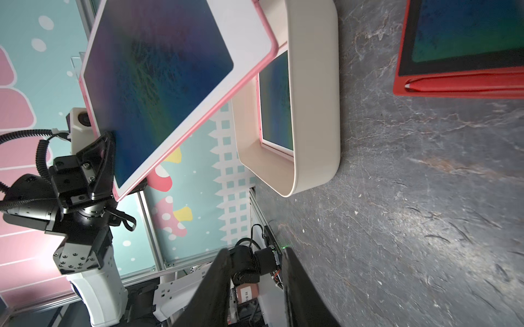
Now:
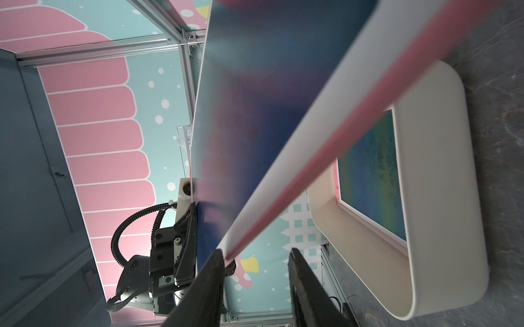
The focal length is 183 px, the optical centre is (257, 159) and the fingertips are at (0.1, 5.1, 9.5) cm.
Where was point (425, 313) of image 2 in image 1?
[301, 189]
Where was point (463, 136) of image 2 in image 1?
[333, 57]
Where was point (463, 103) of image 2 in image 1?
[336, 31]
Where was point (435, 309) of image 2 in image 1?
[308, 186]
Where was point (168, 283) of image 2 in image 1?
[82, 200]
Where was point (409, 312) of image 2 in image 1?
[291, 189]
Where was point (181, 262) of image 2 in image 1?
[99, 180]
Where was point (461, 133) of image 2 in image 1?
[333, 54]
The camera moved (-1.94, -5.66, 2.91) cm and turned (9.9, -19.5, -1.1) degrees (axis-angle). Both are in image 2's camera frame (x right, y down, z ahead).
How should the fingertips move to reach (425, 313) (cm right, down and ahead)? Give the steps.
Match in image 1: (301, 189)
Lens distortion: small, but non-square pixels can throw off triangulation
Depth by eye ≈ 16.0 cm
Right of the camera ≈ 14.7 cm
Down from the camera ≈ 12.6 cm
From the fingertips = (right, down, depth) - fingertips = (14.7, 12.6, 16.0) - (0.1, 5.1, 9.5) = (14.6, 7.5, 6.5) cm
Would closing now pinch that exact spot? no
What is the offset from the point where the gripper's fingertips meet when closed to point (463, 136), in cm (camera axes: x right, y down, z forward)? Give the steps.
Match in image 1: (333, 57)
Lens distortion: small, but non-square pixels can throw off triangulation
Depth by eye ≈ 16.2 cm
Right of the camera ≈ 18.3 cm
Down from the camera ≈ -1.8 cm
From the fingertips = (right, down, depth) - fingertips = (18.3, -1.8, 16.2) - (0.1, 5.1, 9.5) = (18.2, -6.9, 6.7) cm
Would closing now pinch that exact spot? no
